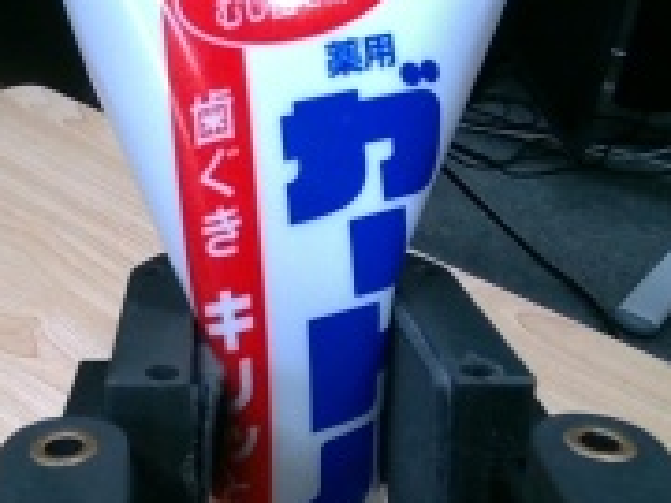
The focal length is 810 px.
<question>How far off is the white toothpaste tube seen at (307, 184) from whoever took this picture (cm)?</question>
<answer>About 8.2 centimetres.</answer>
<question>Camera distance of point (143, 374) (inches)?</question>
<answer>About 2.9 inches.</answer>
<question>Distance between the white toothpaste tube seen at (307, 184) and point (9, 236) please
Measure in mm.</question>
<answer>About 396 millimetres.</answer>
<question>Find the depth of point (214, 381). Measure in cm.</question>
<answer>About 8.3 centimetres.</answer>
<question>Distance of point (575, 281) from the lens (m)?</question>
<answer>About 1.564 metres.</answer>
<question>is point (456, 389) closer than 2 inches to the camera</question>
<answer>No.</answer>
